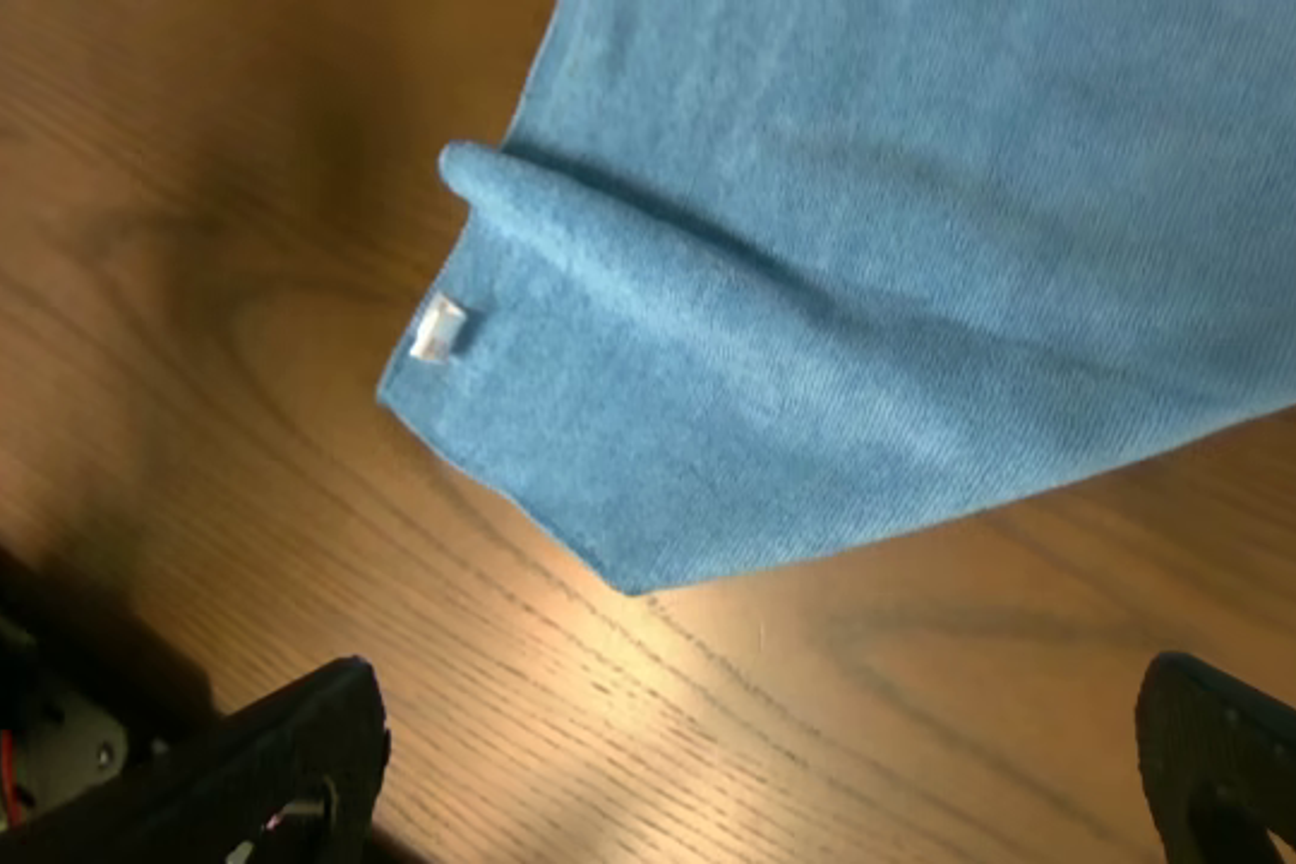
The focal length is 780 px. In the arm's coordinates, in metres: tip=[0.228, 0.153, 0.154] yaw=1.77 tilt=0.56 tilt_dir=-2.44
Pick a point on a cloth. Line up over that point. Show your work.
Cloth: at (903, 253)
Where the gripper would land: (898, 565)
Error right in the image ≈ 0.004 m
Error up in the image ≈ 0.099 m
Image right, in the arm's axes = (cos(yaw), sin(yaw)) = (cos(1.77), sin(1.77)) = (-0.198, 0.980)
Image up, in the arm's axes = (-sin(yaw), cos(yaw)) = (-0.980, -0.198)
Move = error right × image right + error up × image up = 0.004 × (-0.198, 0.980) + 0.099 × (-0.980, -0.198) = (-0.098, -0.016) m
Goal = tip + move = (0.228, 0.153) + (-0.098, -0.016) = (0.130, 0.137) m
Length of the move = √((-0.098)² + (-0.016)²) = 0.099 m
Lined up before the move (within 0.02 m)? 0.099 ≥ 0.02, so no
